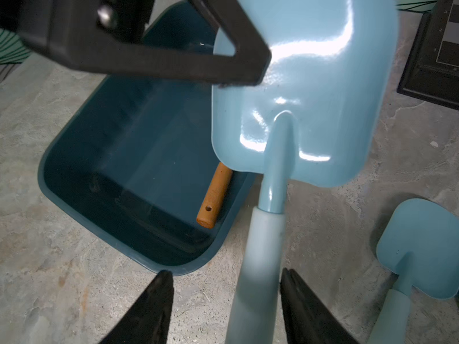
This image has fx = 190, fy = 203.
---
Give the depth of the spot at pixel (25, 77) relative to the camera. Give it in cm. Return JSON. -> {"answer_cm": 39.9}
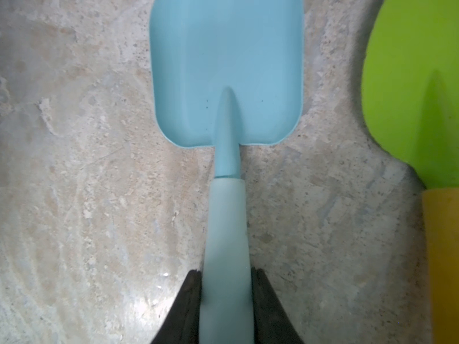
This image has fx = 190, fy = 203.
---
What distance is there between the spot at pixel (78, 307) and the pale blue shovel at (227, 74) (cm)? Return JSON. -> {"answer_cm": 14.6}
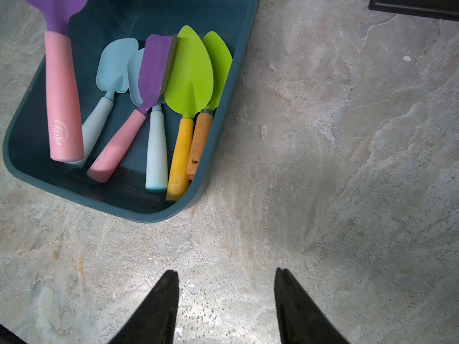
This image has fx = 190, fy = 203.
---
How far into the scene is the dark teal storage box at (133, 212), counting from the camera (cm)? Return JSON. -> {"answer_cm": 16.6}
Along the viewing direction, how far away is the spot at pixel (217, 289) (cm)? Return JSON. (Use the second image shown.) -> {"answer_cm": 7.2}
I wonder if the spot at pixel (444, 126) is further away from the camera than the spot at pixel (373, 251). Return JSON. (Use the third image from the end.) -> {"answer": true}
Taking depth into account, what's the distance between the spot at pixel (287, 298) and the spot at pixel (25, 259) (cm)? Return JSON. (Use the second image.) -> {"answer_cm": 14.9}
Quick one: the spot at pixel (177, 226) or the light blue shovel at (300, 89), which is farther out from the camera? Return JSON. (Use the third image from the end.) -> {"answer": "spot at pixel (177, 226)"}
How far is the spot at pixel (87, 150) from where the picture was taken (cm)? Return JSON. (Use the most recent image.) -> {"answer_cm": 25.0}
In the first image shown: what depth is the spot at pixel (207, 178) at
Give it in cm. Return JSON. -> {"answer_cm": 26.3}
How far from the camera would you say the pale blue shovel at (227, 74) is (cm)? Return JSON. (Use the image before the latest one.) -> {"answer_cm": 10.3}
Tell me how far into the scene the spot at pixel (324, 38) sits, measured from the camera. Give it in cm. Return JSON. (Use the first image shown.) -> {"answer_cm": 8.6}
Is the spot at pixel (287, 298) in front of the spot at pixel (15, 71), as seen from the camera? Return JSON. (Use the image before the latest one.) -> {"answer": true}
